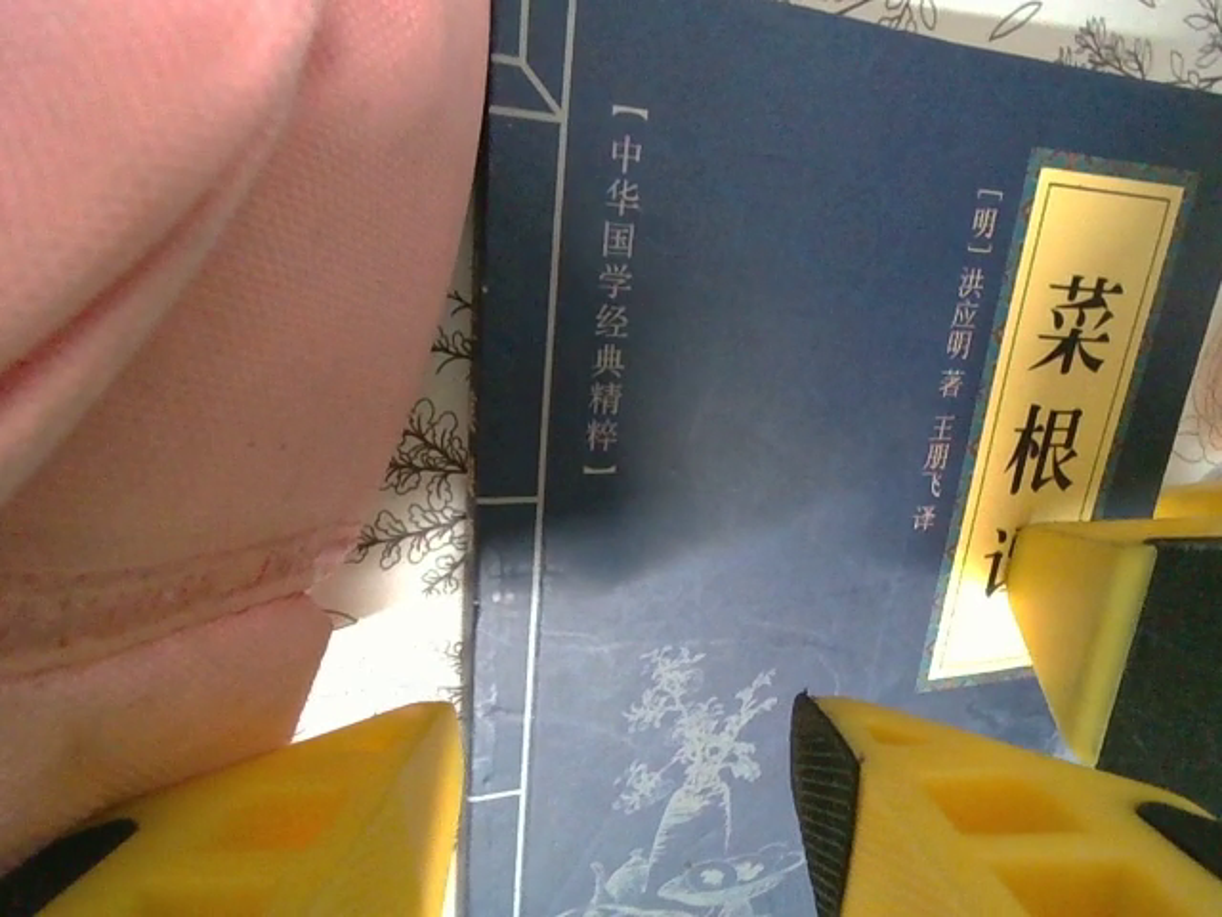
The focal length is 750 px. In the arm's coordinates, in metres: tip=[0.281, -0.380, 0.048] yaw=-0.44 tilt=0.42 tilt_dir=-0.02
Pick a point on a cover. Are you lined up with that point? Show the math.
Cover: pixel (764, 383)
Going straight down, the gripper lands at: (570, 641)
Error right in the picture ≈ 0.033 m
Error up in the picture ≈ 0.038 m
Picture right, in the arm's axes = (cos(yaw), sin(yaw)) = (cos(-0.44), sin(-0.44)) = (0.905, -0.426)
Picture up, in the arm's axes = (-sin(yaw), cos(yaw)) = (0.426, 0.905)
Move = error right × picture right + error up × picture up = 0.033 × (0.905, -0.426) + 0.038 × (0.426, 0.905) = (0.046, 0.020) m
New position = tip + move = (0.281, -0.380) + (0.046, 0.020) = (0.327, -0.360) m
Distance to move = √(0.046² + 0.020²) = 0.050 m
Lined up (within 0.02 m)? 0.050 ≥ 0.02, so no
